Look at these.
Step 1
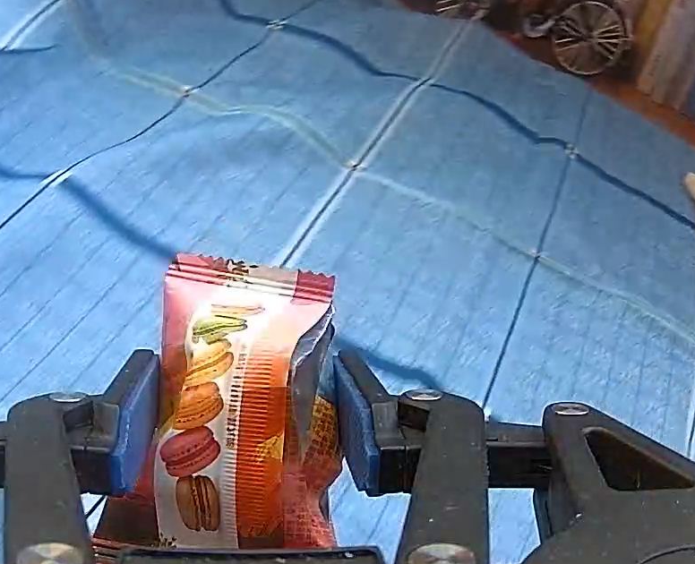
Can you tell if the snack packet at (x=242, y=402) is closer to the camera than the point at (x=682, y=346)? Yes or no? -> Yes
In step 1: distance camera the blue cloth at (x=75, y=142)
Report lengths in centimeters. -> Approximately 32.1 cm
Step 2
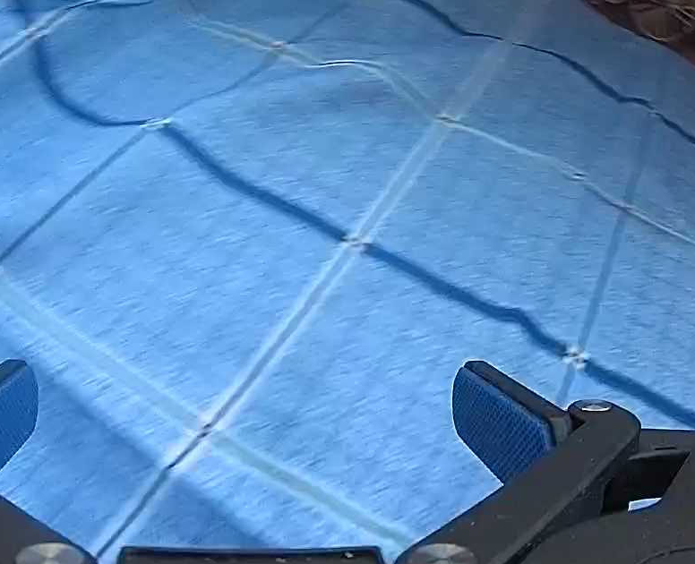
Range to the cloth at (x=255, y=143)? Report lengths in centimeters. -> Approximately 31.4 cm
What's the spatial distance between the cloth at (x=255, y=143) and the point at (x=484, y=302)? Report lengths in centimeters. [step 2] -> Approximately 13.1 cm
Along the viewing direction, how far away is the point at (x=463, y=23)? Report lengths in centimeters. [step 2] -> Approximately 41.8 cm
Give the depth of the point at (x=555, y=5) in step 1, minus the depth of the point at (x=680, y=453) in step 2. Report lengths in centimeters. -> 39.4 cm
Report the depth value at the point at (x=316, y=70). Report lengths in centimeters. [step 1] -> Approximately 40.8 cm
